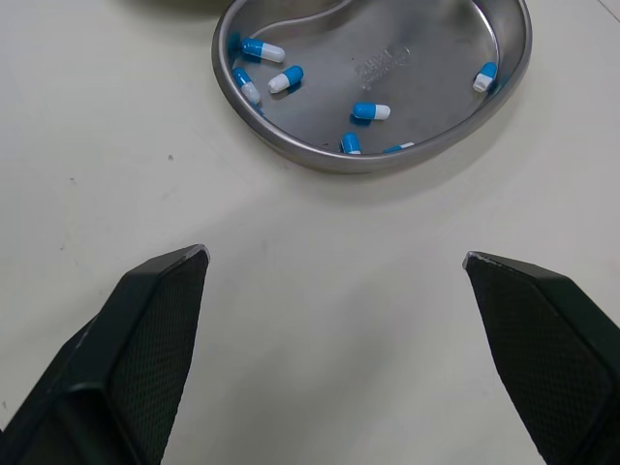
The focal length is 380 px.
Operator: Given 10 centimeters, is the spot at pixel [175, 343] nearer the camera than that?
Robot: yes
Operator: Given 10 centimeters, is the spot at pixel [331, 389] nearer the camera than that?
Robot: no
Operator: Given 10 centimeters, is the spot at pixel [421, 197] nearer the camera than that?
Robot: no
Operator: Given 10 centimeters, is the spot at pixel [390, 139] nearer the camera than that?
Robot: no
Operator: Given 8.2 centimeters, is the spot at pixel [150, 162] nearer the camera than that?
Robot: no
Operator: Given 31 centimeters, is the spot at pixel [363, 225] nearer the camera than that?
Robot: yes
